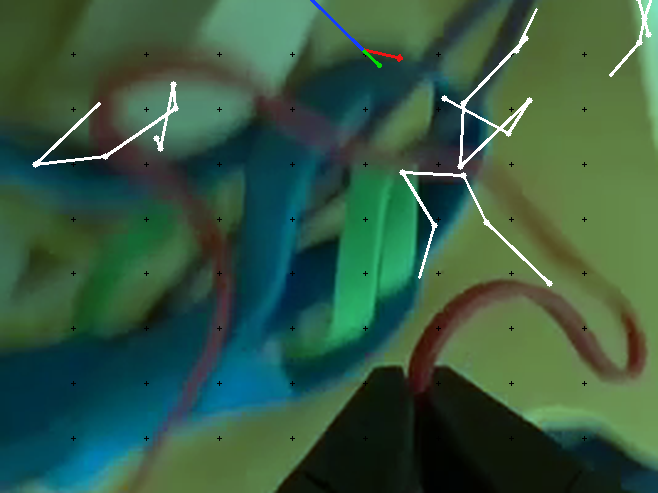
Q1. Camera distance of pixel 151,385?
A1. Approx. 127 millimeters

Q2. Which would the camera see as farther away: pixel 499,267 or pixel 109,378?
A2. Pixel 499,267

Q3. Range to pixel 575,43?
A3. Approx. 137 millimeters

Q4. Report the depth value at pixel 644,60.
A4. Approx. 126 millimeters

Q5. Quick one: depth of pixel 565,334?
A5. Approx. 167 millimeters

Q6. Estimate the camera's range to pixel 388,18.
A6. Approx. 159 millimeters

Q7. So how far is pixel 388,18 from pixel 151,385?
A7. Approx. 85 millimeters

